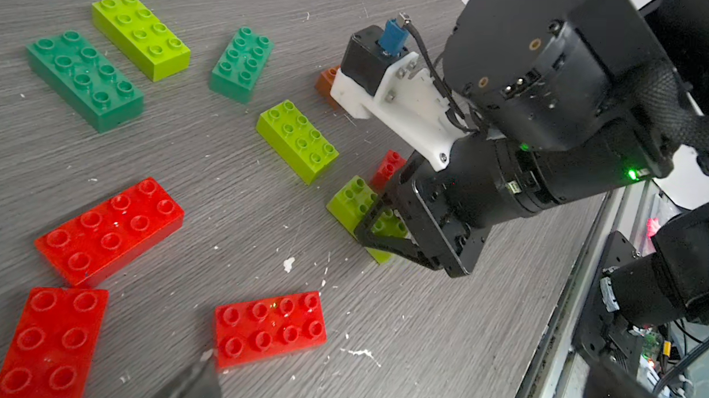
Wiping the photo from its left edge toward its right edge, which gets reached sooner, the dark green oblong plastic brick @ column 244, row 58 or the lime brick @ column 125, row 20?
The lime brick
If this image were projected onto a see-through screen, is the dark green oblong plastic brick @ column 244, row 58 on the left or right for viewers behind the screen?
Right
